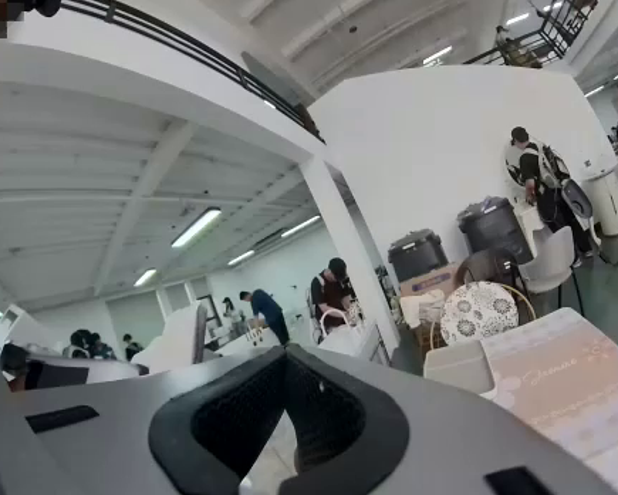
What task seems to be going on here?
Several people seem to be working with their hands at separate stations, but the exact task isn't clear.
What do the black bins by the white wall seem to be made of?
They seem to be made of plastic.
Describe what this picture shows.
A tilted wide-angle view of a large white indoor space with an upper level, where several people stand working at different spots, with chairs and black bins to the right and dark gripper jaws in the foreground.
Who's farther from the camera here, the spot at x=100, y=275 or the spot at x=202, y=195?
The spot at x=100, y=275 sits farther back.
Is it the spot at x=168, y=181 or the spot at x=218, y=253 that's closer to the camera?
The nearer one is the spot at x=168, y=181.
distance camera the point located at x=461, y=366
63 centimetres from the camera.
